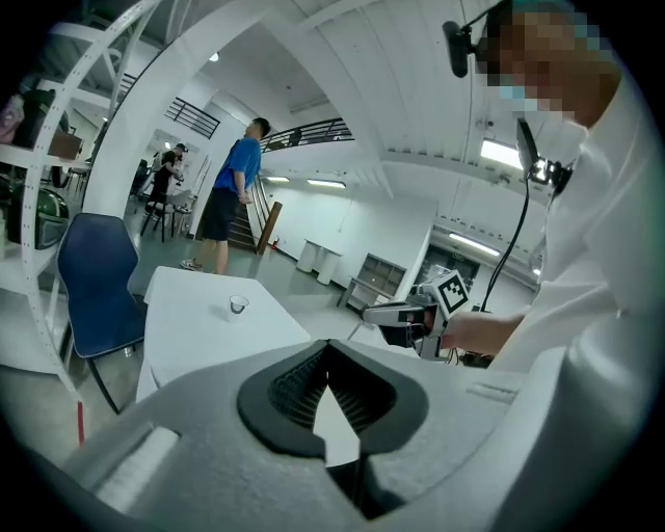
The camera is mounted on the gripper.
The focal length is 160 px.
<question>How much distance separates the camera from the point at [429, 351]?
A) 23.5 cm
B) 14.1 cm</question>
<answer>A</answer>
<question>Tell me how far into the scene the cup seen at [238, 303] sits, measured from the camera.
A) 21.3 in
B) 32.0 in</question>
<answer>A</answer>
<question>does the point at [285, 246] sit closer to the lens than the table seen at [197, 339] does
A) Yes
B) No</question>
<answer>B</answer>
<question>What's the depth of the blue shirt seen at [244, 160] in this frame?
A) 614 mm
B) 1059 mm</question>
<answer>B</answer>
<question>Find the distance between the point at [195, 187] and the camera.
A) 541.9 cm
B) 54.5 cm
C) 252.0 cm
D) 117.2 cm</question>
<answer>C</answer>
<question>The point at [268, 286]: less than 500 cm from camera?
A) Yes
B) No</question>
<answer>A</answer>
